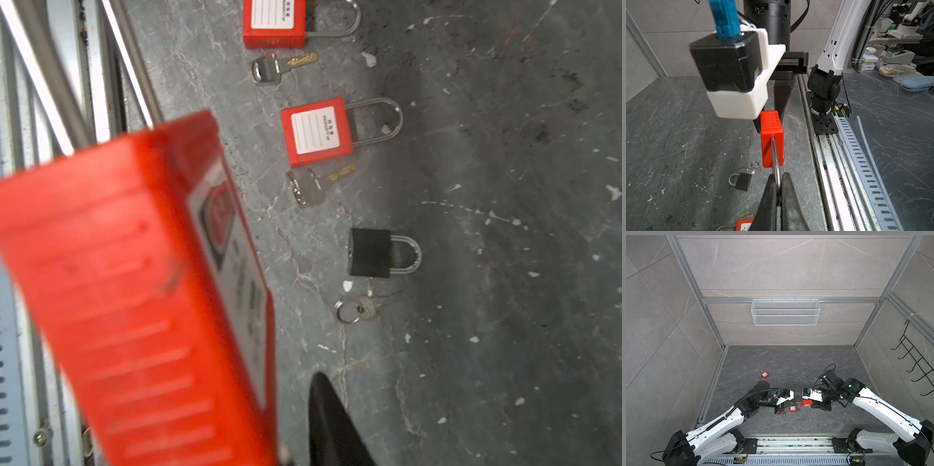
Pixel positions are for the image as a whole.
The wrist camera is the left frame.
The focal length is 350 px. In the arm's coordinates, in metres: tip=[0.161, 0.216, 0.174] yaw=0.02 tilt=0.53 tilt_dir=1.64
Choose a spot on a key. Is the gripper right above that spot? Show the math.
Key: pixel (267, 70)
Going straight down, the gripper lands at: (270, 275)
Offset right in the image ≈ -0.001 m
Offset up in the image ≈ 0.146 m
Image right, in the arm's axes = (cos(yaw), sin(yaw)) = (cos(0.02), sin(0.02)) = (1.000, 0.020)
Image up, in the arm's axes = (-sin(yaw), cos(yaw)) = (-0.020, 1.000)
Move = offset right × image right + offset up × image up = -0.001 × (1.000, 0.020) + 0.146 × (-0.020, 1.000) = (-0.004, 0.146) m
New position = tip + move = (0.161, 0.216) + (-0.004, 0.146) = (0.157, 0.362) m
Distance to move = √((-0.004)² + 0.146²) = 0.146 m
Lined up (within 0.02 m)? 0.146 ≥ 0.02, so no
